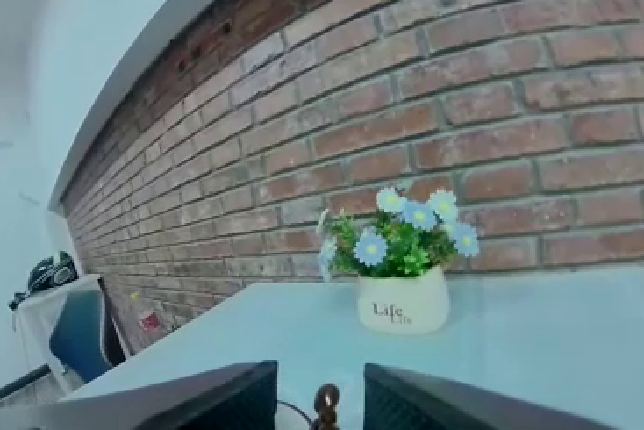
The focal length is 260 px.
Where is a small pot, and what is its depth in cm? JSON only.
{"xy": [404, 301], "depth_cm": 29.8}
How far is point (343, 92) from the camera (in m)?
0.43
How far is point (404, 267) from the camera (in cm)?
28.4
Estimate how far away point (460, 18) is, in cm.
29.7
